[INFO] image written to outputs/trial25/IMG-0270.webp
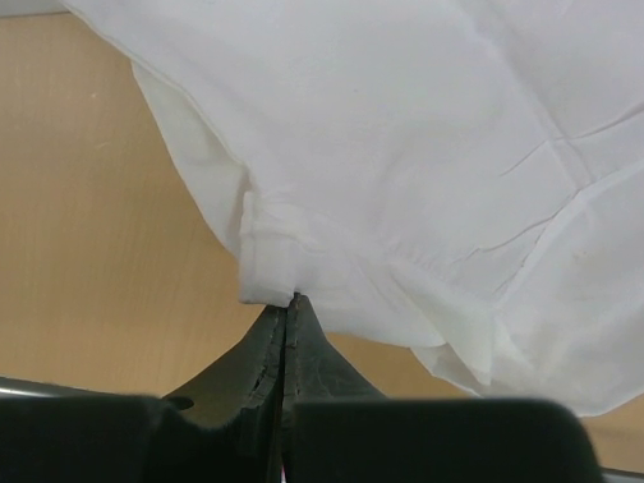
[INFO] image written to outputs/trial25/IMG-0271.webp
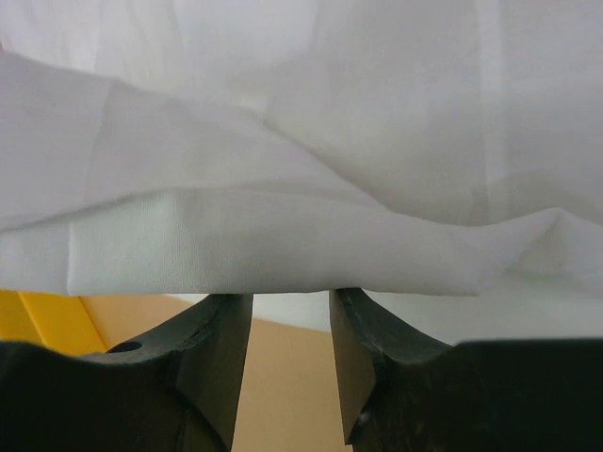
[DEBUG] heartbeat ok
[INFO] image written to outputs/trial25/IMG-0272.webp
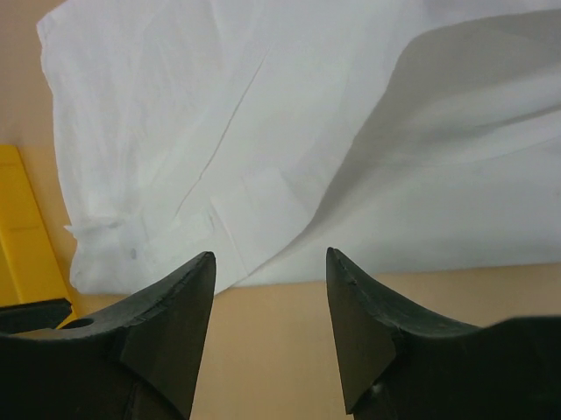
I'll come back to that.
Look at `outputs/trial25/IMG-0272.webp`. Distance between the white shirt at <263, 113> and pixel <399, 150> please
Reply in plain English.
It comes to 10.6 cm.
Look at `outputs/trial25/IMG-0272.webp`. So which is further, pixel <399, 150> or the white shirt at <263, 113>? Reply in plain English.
The white shirt at <263, 113> is further away.
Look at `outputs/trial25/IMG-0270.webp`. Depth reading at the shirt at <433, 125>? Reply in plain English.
About 18.8 cm.
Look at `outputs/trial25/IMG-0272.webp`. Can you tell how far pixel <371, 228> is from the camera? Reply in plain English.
Its depth is about 21.6 cm.
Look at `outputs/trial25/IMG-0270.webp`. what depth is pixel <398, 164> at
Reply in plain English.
I'd say 19.2 cm.
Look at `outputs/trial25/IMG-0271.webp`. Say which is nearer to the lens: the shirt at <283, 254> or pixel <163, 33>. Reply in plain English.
I'd say the shirt at <283, 254>.
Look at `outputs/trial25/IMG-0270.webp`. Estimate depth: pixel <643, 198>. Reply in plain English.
Pixel <643, 198> sits about 22.0 cm away.
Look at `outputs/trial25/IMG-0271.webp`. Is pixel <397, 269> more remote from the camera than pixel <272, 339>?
No
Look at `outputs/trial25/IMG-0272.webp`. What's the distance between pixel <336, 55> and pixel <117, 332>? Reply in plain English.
Best guess: 20.6 cm.
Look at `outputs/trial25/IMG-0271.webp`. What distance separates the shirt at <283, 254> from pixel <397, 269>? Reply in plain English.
They're about 4.6 cm apart.
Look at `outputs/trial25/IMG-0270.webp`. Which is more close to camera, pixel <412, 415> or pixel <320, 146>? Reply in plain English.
Pixel <412, 415> sits closer.
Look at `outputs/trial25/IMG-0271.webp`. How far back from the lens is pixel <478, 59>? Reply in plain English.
I'd estimate 15.1 cm.
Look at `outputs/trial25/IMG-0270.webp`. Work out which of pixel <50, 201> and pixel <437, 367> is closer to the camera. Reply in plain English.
That's pixel <50, 201>.
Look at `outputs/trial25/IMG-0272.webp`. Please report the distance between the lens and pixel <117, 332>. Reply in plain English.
It's about 6.5 cm away.
